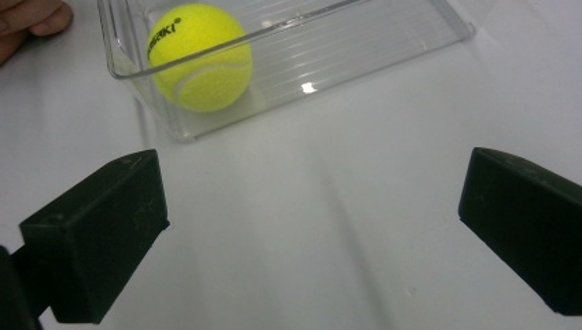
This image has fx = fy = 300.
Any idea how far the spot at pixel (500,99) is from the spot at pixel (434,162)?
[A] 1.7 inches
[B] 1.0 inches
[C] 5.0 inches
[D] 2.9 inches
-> [D] 2.9 inches
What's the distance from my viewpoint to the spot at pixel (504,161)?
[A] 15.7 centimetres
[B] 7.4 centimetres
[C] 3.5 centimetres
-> [B] 7.4 centimetres
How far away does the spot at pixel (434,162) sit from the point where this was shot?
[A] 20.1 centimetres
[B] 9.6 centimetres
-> [A] 20.1 centimetres
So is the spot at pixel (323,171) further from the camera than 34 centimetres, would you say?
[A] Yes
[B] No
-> [B] No
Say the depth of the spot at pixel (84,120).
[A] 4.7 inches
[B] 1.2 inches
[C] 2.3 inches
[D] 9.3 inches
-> [D] 9.3 inches
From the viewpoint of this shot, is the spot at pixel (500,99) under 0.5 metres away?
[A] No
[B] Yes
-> [B] Yes
